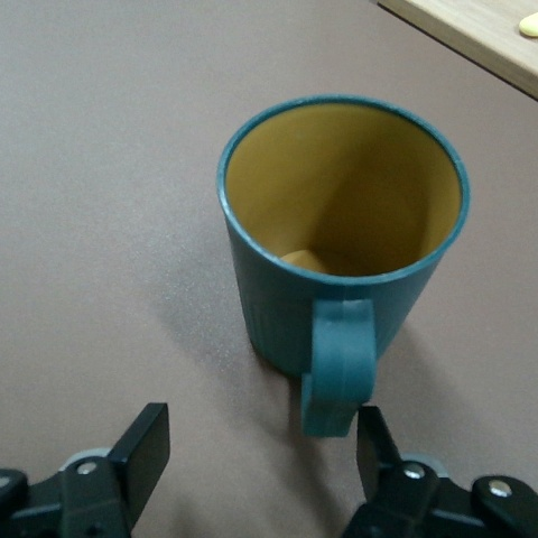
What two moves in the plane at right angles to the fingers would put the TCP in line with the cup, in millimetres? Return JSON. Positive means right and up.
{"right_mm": 34, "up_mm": 96}
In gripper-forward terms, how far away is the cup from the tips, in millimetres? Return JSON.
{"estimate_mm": 42}
